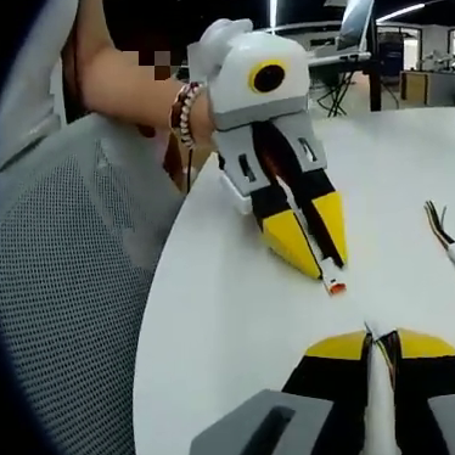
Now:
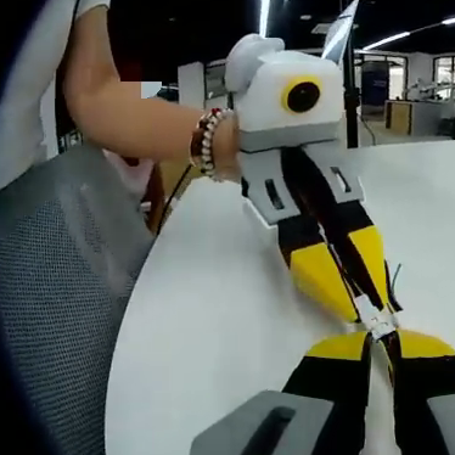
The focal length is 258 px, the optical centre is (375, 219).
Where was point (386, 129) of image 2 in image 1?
[401, 99]
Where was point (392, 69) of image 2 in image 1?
[406, 41]
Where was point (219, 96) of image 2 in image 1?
hidden
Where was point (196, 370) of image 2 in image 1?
[244, 312]
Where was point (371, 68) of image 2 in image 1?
[385, 40]
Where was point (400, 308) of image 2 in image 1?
[447, 244]
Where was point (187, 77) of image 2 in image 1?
[198, 54]
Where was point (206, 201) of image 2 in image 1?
hidden
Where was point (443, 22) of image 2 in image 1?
out of view
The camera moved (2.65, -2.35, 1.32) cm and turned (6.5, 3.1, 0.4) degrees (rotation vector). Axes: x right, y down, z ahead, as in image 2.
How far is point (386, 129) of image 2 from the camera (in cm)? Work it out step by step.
In image 1: (401, 99)
Lens distortion: too large to triangulate
Depth: about 521.1 cm
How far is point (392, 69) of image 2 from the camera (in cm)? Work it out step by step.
In image 1: (406, 41)
Lens distortion: too large to triangulate
Depth: about 544.9 cm
